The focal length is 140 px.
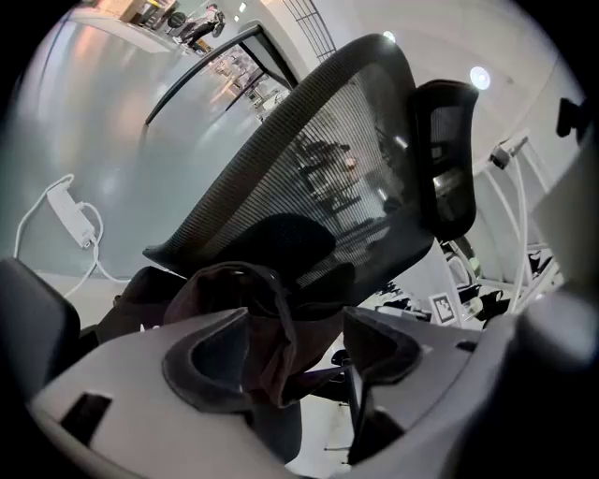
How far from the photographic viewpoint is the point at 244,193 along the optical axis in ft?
0.48

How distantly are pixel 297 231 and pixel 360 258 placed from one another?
16.2 cm

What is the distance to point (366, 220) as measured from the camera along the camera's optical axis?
0.23 metres

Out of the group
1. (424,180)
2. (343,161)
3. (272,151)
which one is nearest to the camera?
(272,151)

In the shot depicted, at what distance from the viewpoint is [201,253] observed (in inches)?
6.74

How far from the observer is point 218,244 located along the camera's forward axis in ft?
0.57

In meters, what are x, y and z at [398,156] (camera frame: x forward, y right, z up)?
(0.185, 0.164, 0.135)

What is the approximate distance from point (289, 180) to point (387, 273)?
348 mm

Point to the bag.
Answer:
(239, 296)

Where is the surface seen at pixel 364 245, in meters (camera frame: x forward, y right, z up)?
(0.262, 0.129, -0.014)

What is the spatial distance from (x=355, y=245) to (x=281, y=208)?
0.16 meters

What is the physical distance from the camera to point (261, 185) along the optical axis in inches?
6.02

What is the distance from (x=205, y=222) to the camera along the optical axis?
146 mm

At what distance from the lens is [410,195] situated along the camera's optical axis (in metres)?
0.23

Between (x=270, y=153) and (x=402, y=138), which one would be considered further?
(x=402, y=138)

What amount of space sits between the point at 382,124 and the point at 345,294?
1.130 feet

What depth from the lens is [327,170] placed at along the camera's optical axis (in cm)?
16.8

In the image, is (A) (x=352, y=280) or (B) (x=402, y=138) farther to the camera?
(A) (x=352, y=280)
